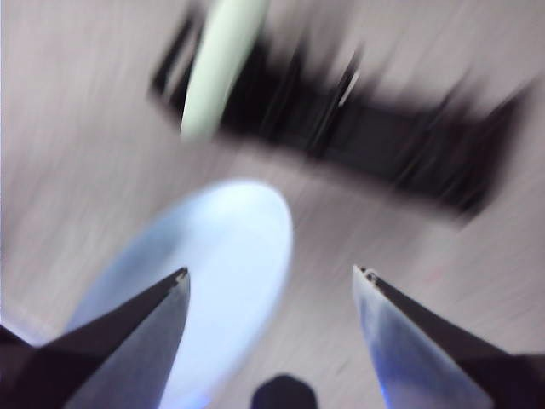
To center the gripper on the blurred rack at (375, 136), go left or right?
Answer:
right
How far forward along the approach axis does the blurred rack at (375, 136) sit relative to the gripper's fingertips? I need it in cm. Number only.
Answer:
34.7
